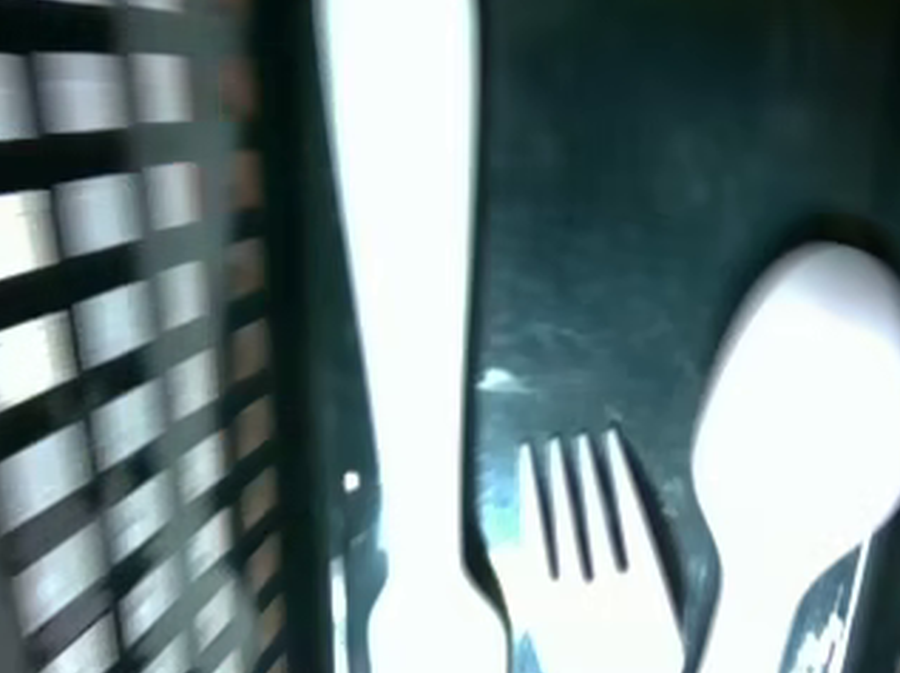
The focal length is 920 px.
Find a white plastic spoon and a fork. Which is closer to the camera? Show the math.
White plastic spoon: pixel (813, 421), depth ≈ 14.2 cm
Fork: pixel (586, 594), depth ≈ 17.0 cm
Depths: 14.2 < 17.0
Closer to the camera: white plastic spoon
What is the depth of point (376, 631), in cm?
17.2
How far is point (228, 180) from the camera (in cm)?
12.7
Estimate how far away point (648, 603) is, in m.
0.169
